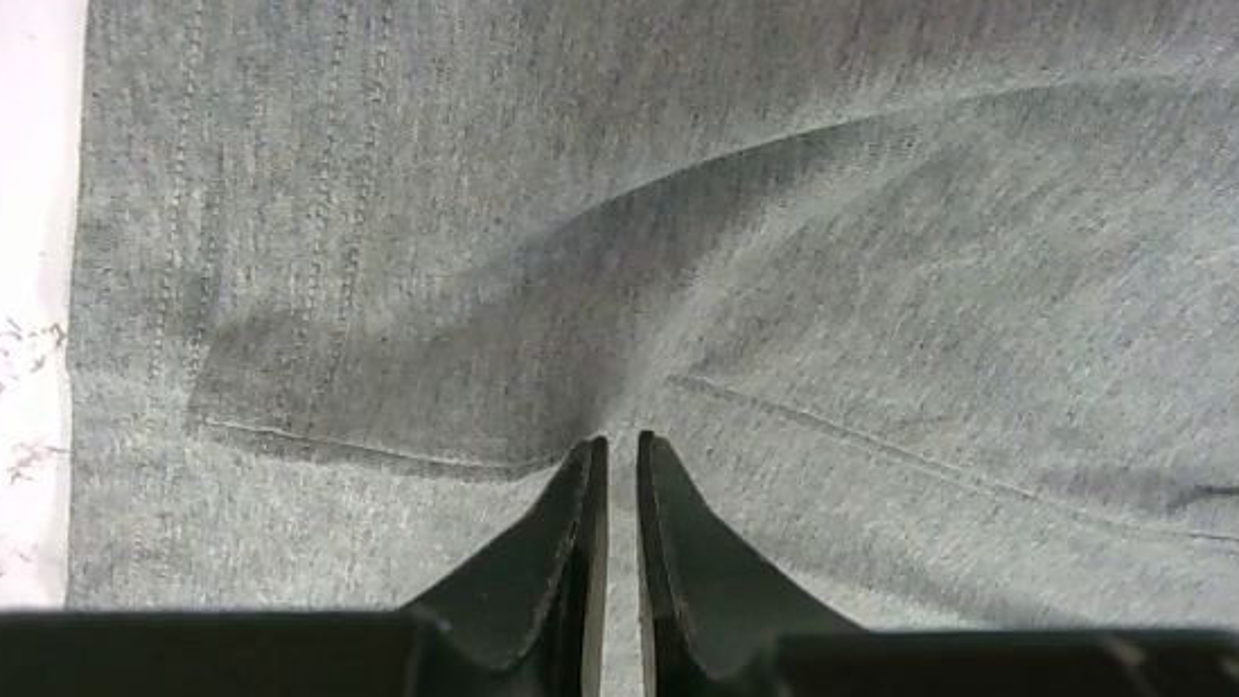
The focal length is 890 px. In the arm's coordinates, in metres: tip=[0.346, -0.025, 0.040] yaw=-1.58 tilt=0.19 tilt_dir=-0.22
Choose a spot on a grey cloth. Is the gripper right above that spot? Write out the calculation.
Grey cloth: pixel (870, 150)
Going straight down, the gripper lands at: (615, 377)
Error right in the image ~ 0.042 m
Error up in the image ~ 0.042 m
Image right, in the arm's axes = (cos(yaw), sin(yaw)) = (cos(-1.58), sin(-1.58)) = (-0.009, -1.000)
Image up, in the arm's axes = (-sin(yaw), cos(yaw)) = (1.000, -0.009)
Move = error right * image right + error up * image up = 0.042 * (-0.009, -1.000) + 0.042 * (1.000, -0.009) = (0.042, -0.042) m
Target = tip + move = (0.346, -0.025) + (0.042, -0.042) = (0.388, -0.067) m
Length of the move = sqrt(0.042**2 + (-0.042)**2) = 0.059 m
Lined up (within 0.02 m)? 0.059 >= 0.02, so no
